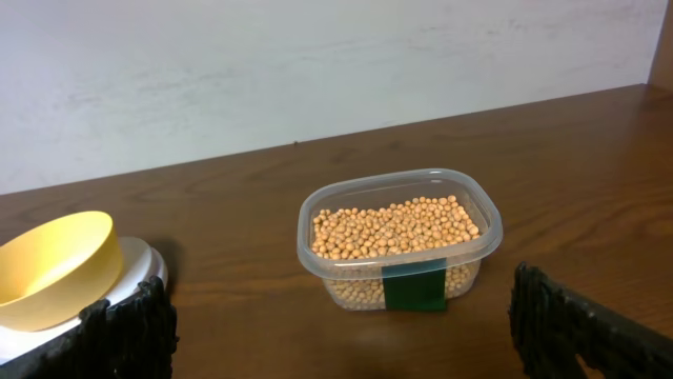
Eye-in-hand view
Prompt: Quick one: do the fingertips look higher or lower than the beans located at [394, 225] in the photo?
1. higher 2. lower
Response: 2

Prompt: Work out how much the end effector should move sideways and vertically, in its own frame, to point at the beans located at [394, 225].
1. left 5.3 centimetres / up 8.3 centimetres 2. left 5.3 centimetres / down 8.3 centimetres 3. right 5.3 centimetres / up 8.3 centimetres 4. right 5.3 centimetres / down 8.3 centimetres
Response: 4

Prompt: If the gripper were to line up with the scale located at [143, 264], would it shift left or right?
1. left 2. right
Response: 1

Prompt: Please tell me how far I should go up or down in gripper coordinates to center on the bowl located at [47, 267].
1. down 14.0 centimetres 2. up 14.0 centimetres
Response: 1

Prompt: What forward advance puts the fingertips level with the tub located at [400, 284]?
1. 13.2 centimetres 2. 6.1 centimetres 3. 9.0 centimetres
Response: 1

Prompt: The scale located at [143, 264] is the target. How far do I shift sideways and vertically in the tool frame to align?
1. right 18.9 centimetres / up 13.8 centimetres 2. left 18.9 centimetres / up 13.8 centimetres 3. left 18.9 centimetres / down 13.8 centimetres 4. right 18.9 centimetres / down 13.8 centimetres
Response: 3

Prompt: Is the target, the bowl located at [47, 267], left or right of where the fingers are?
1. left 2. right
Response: 1

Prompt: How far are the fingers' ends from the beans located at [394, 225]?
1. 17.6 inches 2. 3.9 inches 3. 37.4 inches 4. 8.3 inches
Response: 4

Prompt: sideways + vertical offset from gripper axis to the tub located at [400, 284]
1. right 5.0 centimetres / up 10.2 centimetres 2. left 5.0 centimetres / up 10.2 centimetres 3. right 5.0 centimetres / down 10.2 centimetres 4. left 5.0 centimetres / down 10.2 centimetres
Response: 3

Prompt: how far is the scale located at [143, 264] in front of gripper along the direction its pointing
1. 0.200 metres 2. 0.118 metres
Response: 1

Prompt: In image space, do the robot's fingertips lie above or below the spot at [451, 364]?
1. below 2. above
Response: 2

